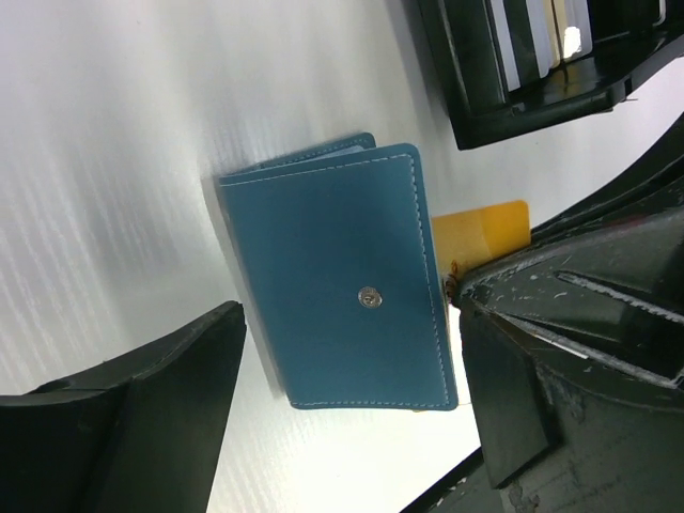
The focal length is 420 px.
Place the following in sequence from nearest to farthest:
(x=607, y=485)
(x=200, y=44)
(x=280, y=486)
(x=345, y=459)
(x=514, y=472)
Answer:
1. (x=607, y=485)
2. (x=514, y=472)
3. (x=200, y=44)
4. (x=280, y=486)
5. (x=345, y=459)

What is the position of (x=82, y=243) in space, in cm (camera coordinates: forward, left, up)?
(14.0, 9.0, 0.5)

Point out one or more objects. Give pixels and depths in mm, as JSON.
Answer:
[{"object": "orange card", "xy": [485, 226], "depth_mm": 143}]

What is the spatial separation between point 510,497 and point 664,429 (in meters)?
0.061

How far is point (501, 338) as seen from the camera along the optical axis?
10.6 cm

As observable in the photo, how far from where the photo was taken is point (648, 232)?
13.4 cm

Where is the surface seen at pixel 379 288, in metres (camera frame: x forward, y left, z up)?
(0.151, -0.012, -0.011)

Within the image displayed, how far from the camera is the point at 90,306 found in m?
0.144

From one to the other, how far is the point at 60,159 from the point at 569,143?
0.316 meters

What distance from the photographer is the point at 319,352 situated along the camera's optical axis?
0.171 meters

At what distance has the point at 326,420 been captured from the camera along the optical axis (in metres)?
0.209

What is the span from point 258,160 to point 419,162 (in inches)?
2.91

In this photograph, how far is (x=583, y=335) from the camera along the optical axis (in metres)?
0.150

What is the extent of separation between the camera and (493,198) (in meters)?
0.265

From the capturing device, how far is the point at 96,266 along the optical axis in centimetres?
14.4

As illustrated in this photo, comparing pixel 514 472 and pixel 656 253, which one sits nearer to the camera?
pixel 514 472

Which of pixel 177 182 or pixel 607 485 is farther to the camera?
pixel 177 182

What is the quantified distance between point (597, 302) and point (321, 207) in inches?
4.08
